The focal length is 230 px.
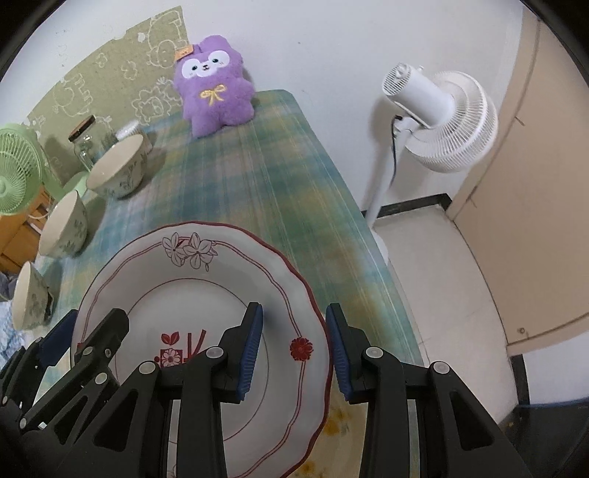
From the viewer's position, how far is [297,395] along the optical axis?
9.1 cm

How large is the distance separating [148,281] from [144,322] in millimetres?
30

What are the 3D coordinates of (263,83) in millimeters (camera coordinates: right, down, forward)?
(-69, -388, 413)

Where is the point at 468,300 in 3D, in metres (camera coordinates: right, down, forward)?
(0.846, 0.233, 0.838)

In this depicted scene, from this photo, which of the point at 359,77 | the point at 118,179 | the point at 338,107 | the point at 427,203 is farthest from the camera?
the point at 427,203

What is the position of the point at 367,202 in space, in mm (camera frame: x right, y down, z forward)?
(323, -217, 932)

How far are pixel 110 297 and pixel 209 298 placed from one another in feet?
0.261

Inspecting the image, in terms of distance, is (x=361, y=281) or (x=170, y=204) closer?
(x=361, y=281)

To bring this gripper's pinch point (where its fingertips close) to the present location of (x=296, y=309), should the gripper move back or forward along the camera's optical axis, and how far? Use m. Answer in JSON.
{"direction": "back", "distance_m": 0.019}

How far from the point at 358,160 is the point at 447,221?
73.2cm

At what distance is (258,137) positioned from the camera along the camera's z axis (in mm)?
327

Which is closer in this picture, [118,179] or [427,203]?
[118,179]

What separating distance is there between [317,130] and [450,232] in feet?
3.037

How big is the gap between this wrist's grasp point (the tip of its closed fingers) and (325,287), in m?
0.081

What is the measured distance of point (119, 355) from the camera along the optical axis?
0.378 ft

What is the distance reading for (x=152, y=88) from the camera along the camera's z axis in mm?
331

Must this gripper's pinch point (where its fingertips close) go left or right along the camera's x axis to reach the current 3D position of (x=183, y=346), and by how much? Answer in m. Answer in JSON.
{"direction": "left", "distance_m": 0.072}

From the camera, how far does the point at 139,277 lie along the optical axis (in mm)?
135

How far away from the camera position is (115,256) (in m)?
0.129

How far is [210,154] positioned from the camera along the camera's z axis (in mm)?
319

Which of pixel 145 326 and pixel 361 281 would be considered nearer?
pixel 145 326

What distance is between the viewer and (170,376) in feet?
0.213

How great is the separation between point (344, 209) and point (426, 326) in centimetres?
86.0

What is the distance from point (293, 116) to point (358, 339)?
15.06 inches

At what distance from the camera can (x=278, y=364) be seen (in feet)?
0.356

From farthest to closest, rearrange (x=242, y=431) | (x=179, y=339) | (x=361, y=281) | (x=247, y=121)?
(x=247, y=121) → (x=361, y=281) → (x=179, y=339) → (x=242, y=431)

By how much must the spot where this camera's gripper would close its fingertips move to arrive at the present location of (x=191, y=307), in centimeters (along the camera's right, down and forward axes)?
(-6.9, 0.0, 0.8)
